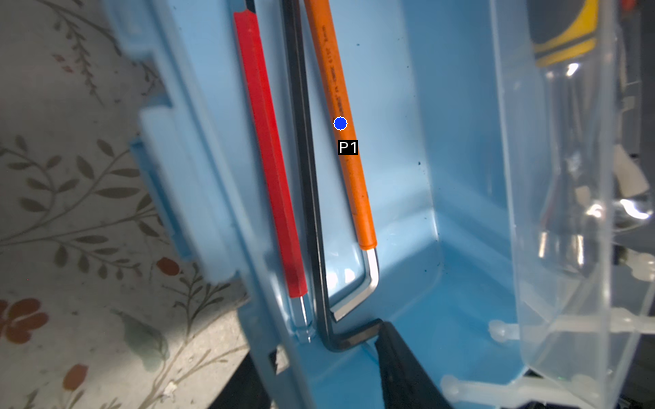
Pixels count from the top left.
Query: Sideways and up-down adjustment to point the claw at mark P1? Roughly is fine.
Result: That's 1 cm right and 7 cm up.
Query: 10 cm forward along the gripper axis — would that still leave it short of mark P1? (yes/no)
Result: no
